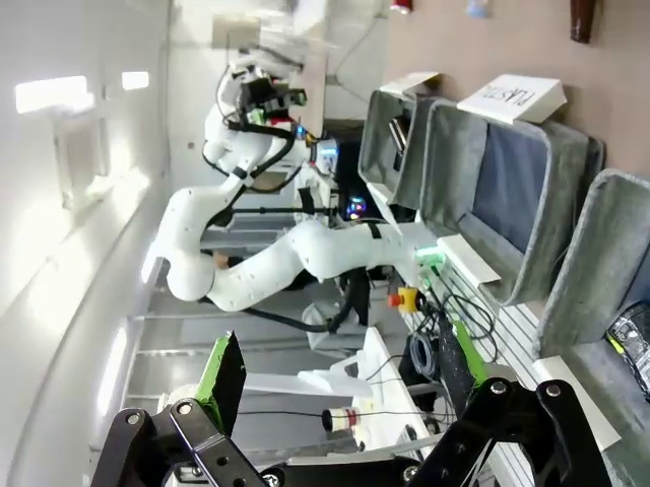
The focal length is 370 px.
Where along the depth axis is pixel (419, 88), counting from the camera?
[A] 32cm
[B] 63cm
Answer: [B]
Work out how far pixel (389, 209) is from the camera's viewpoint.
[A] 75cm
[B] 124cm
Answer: [A]
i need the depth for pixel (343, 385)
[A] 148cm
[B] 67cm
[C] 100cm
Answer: [C]
